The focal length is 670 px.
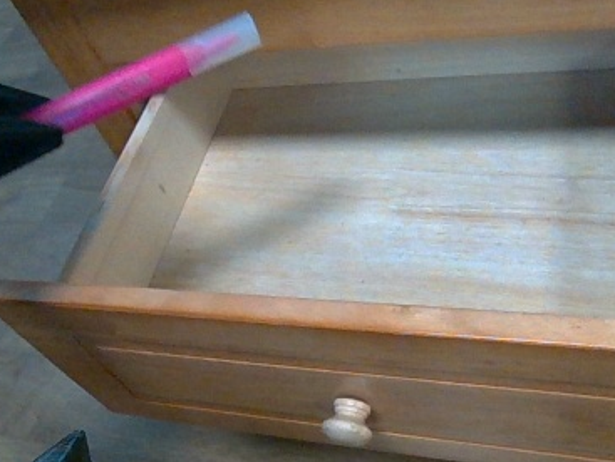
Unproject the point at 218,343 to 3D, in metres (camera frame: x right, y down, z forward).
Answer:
(-0.041, 0.053, 0.306)

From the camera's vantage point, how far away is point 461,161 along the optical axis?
44.1 cm

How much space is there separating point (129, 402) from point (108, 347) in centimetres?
8.1

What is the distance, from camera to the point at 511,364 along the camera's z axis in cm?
25.7

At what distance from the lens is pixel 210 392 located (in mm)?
360

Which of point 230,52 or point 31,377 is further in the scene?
point 31,377

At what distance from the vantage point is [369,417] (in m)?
0.335

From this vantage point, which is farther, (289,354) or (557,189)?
(557,189)

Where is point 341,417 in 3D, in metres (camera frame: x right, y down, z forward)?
(0.016, 0.089, 0.310)

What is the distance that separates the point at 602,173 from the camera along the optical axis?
0.405 meters

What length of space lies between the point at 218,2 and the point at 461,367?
0.774ft

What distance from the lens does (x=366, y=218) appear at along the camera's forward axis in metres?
0.433

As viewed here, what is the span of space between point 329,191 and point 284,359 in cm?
17.6

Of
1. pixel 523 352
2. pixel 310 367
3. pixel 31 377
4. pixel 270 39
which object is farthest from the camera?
pixel 31 377

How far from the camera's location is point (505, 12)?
0.340 metres

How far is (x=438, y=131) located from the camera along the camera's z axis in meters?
0.463

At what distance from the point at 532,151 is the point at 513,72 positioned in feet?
0.242

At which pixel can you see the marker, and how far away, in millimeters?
[146,74], 300 millimeters
